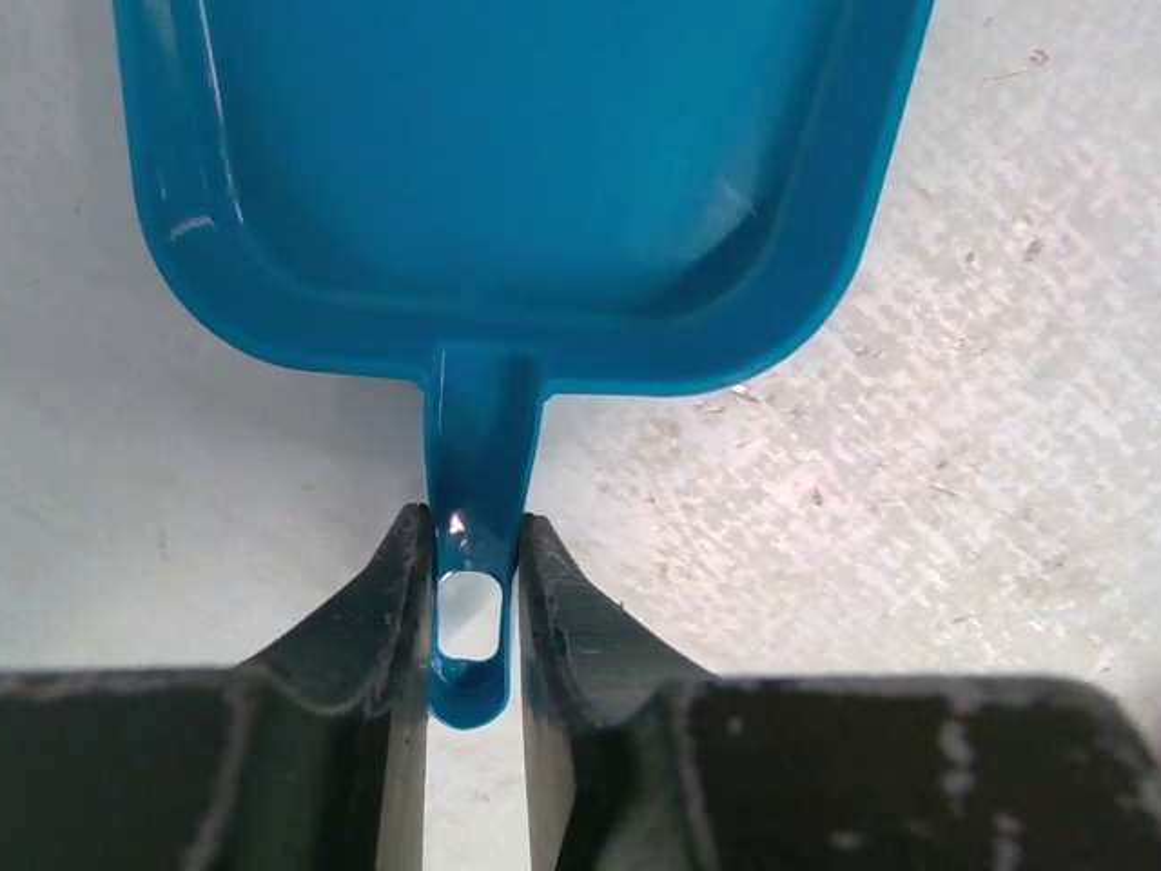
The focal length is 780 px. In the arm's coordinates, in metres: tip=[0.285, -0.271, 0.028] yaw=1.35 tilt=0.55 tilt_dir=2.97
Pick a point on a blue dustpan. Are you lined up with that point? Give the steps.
Blue dustpan: pixel (508, 200)
Where the gripper would land: (485, 531)
Error right in the picture ≈ 0.005 m
Error up in the picture ≈ 0.060 m
Picture right, in the arm's axes = (cos(yaw), sin(yaw)) = (cos(1.35), sin(1.35)) = (0.219, 0.976)
Picture up, in the arm's axes = (-sin(yaw), cos(yaw)) = (-0.976, 0.219)
Move = error right × picture right + error up × picture up = 0.005 × (0.219, 0.976) + 0.060 × (-0.976, 0.219) = (-0.057, 0.018) m
Target = tip + move = (0.285, -0.271) + (-0.057, 0.018) = (0.228, -0.253) m
Length of the move = √((-0.057)² + 0.018²) = 0.060 m
Lined up (within 0.02 m)? 0.060 ≥ 0.02, so no
